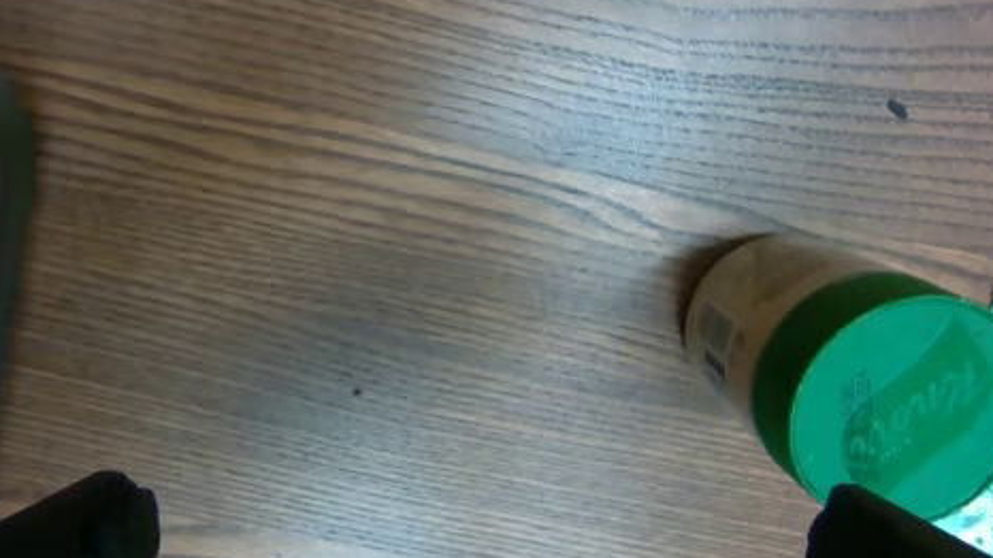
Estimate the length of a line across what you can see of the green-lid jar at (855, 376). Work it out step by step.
True span ≈ 6.3 cm
Endpoints: (813, 495), (893, 271)
Span in pixels = √((893 − 813)² + (495 − 271)²) = 238 px
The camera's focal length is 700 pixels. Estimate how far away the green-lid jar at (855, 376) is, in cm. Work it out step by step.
Distance from the camera = focal length × true span ÷ span in pixels = 700 × 6.3 ÷ 238 = 18.5 cm
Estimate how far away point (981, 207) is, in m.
0.253
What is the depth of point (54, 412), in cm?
25.5
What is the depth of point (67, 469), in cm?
26.0
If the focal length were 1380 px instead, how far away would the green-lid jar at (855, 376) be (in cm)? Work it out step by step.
Distance from the camera = focal length × true span ÷ span in pixels = 1380 × 6.3 ÷ 238 = 36.5 cm
